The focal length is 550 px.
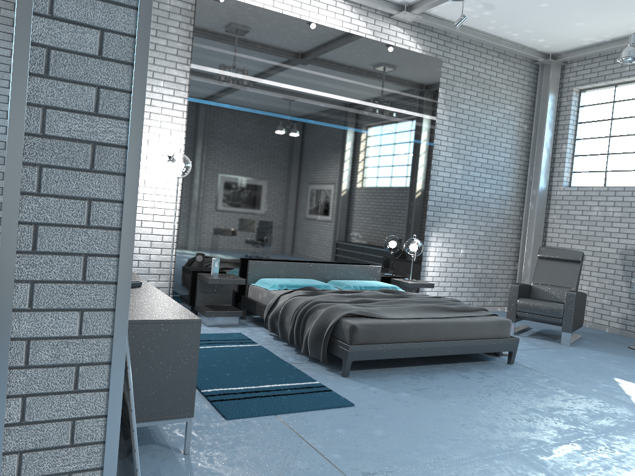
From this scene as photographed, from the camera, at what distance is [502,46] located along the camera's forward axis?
309 inches

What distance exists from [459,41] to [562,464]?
6.27 m

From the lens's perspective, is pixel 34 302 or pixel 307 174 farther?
pixel 307 174

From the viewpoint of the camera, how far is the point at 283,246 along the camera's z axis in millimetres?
6530

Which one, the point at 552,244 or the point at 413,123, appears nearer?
the point at 413,123

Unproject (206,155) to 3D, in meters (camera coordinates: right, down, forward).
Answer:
(-1.21, -0.89, 5.99)

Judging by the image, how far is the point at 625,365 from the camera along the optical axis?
561cm

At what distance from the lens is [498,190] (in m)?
8.39

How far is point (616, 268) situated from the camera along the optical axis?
7.54 metres

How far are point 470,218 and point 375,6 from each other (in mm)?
3301

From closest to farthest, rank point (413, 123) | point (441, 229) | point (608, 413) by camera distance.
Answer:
point (608, 413)
point (413, 123)
point (441, 229)

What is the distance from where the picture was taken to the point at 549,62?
8377 mm

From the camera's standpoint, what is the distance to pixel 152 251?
19.5 ft

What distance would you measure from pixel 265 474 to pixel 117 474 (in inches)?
29.1

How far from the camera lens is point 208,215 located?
6.05 metres

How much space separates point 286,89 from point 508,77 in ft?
12.6

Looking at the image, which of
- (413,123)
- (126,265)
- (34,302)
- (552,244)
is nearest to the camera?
(34,302)

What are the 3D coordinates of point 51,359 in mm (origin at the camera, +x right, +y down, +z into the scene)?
(-675, 308, 1396)

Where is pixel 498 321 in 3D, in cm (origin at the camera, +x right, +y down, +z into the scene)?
(169, 78, 511)

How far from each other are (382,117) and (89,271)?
238 inches

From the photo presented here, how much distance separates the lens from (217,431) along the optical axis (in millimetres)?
3038

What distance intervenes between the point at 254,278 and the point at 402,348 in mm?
2268

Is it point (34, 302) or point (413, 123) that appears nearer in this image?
point (34, 302)
